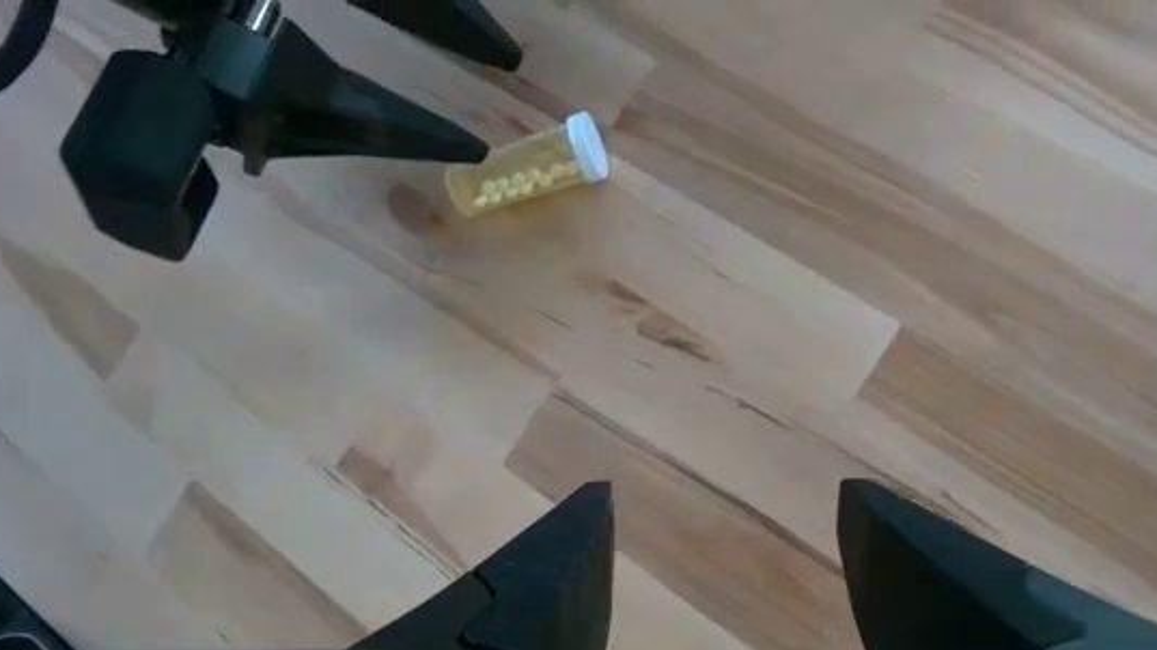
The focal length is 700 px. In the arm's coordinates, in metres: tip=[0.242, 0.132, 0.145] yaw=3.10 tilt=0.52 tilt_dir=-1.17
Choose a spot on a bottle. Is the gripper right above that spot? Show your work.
Bottle: at (524, 166)
Where the gripper would land: (798, 479)
Offset right in the image ≈ -0.112 m
Offset up in the image ≈ 0.130 m
Image right, in the arm's axes = (cos(yaw), sin(yaw)) = (cos(3.10), sin(3.10)) = (-0.999, 0.042)
Image up, in the arm's axes = (-sin(yaw), cos(yaw)) = (-0.042, -0.999)
Move = offset right · image right + offset up · image up = -0.112 · (-0.999, 0.042) + 0.130 · (-0.042, -0.999) = (0.106, -0.135) m
Target = tip + move = (0.242, 0.132) + (0.106, -0.135) = (0.348, -0.003) m
Length of the move = √(0.106² + (-0.135)²) = 0.172 m
Lined up (within 0.02 m)? 0.172 ≥ 0.02, so no
